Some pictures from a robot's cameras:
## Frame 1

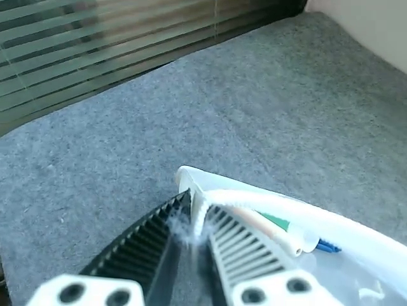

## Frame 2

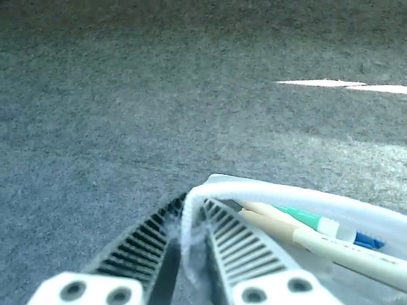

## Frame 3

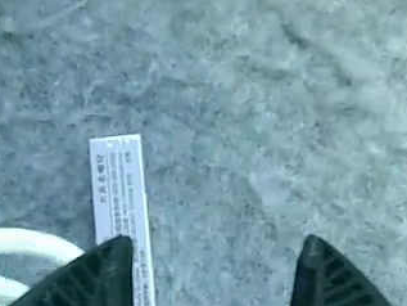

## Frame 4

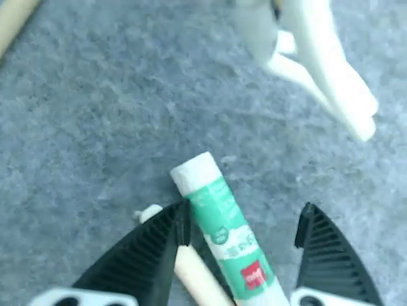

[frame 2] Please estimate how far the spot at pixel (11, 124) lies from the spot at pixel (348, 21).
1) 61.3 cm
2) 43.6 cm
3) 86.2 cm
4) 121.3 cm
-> 2
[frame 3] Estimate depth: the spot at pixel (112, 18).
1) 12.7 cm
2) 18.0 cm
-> 2
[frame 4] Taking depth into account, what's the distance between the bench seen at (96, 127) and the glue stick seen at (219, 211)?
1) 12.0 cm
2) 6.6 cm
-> 2
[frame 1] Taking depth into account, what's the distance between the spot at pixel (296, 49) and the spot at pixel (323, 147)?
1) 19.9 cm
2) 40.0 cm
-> 1
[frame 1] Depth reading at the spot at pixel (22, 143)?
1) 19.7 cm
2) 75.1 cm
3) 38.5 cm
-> 3
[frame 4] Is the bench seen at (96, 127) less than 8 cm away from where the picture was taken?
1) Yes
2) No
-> 2
